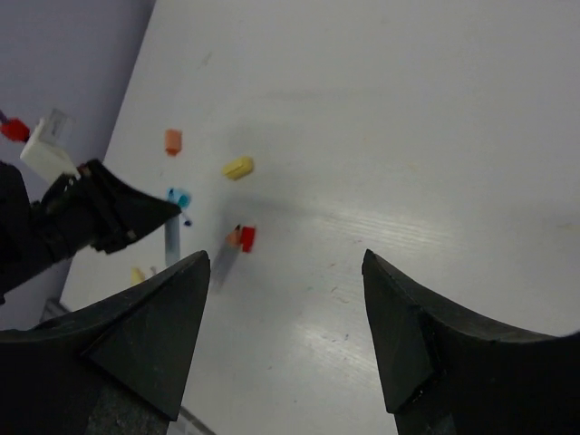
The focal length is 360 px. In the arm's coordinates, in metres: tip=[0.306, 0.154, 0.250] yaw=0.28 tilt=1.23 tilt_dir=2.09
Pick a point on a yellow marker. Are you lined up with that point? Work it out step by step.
Yellow marker: at (238, 168)
Spot straight below the gripper: (435, 293)
Gap right in the picture ≈ -0.242 m
Gap up in the picture ≈ 0.180 m
Picture right, in the arm's axes = (cos(yaw), sin(yaw)) = (cos(0.28), sin(0.28)) = (0.961, 0.276)
Picture up, in the arm's axes = (-sin(yaw), cos(yaw)) = (-0.276, 0.961)
Move = gap right × picture right + gap up × picture up = -0.242 × (0.961, 0.276) + 0.180 × (-0.276, 0.961) = (-0.282, 0.106) m
New position = tip + move = (0.306, 0.154) + (-0.282, 0.106) = (0.024, 0.260) m
Distance to move = √((-0.282)² + 0.106²) = 0.301 m
Lined up (within 0.02 m)? 0.301 ≥ 0.02, so no
